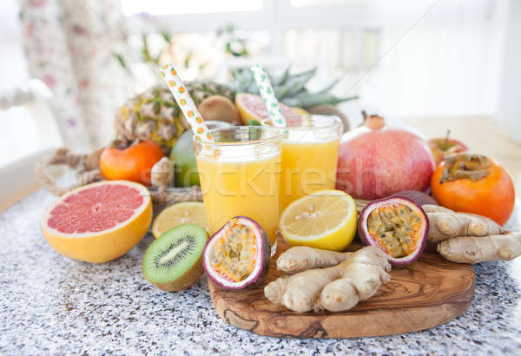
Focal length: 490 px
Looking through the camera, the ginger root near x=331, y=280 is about 14 in away.
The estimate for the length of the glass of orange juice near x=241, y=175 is 5 in.
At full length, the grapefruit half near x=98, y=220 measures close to 4 in.
